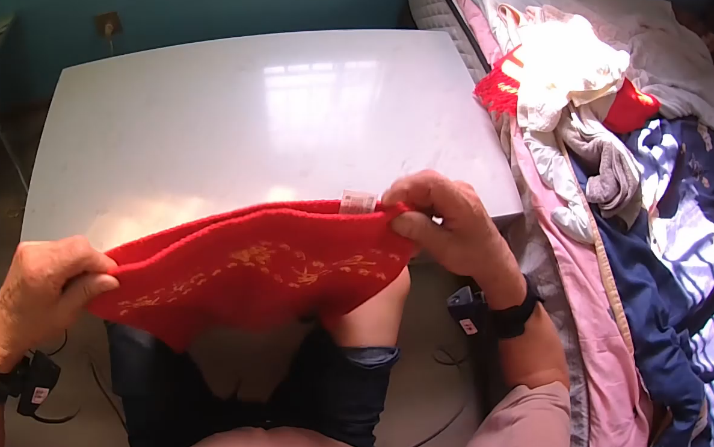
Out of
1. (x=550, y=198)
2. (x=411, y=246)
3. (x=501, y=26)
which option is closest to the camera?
(x=411, y=246)

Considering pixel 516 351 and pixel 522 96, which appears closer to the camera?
pixel 516 351

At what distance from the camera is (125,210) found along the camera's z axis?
0.544 meters

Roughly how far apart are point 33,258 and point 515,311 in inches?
16.51

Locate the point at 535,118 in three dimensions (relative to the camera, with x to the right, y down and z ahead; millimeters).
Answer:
(340, -180, 609)

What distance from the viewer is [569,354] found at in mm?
541

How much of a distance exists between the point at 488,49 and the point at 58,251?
0.813 m

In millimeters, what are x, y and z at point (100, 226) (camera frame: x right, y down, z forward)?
(-431, 12, 518)

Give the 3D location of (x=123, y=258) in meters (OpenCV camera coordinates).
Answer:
(-0.184, 0.032, 0.252)

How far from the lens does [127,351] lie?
1.475 feet

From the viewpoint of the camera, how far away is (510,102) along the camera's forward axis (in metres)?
0.637

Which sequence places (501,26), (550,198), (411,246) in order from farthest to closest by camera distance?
(501,26) → (550,198) → (411,246)

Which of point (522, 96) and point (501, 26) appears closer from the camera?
point (522, 96)

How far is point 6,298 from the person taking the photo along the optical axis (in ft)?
0.579

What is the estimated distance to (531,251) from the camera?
653mm

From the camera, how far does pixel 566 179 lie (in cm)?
58.9

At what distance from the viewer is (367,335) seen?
1.727ft

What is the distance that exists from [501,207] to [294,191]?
384 mm

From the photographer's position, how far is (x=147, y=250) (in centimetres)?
25.7

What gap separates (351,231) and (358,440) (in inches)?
15.21

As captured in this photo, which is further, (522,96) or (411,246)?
(522,96)

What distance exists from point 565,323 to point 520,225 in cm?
21.8

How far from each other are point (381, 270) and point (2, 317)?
13.54 inches
